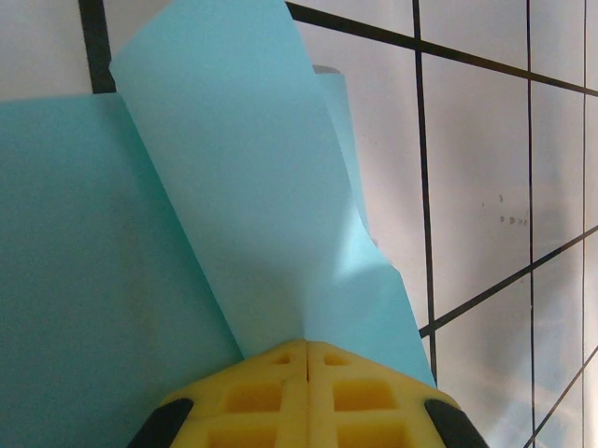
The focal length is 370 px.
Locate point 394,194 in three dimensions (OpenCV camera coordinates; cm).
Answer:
(3.1, -1.0, 11.9)

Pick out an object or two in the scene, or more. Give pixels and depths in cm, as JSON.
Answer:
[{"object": "sheet", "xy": [234, 187], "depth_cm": 7.7}]

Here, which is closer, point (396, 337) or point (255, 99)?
point (255, 99)

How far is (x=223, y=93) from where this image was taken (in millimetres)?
74

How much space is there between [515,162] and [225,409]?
17.6 centimetres

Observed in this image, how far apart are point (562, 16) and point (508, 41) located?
8.0 centimetres

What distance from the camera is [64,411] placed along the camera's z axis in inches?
2.48

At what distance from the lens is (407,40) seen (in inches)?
4.73

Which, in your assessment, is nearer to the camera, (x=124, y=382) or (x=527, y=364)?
(x=124, y=382)

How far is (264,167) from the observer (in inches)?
3.21

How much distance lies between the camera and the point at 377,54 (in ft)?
0.364

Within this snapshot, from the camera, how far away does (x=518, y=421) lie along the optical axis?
0.195 m

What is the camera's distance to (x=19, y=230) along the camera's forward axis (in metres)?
0.058

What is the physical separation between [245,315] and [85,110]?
0.051 meters

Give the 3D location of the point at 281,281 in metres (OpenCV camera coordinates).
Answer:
(-0.004, 0.013, 0.087)

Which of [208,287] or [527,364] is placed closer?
[208,287]

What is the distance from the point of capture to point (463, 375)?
15.4cm

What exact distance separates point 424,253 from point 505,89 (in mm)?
97
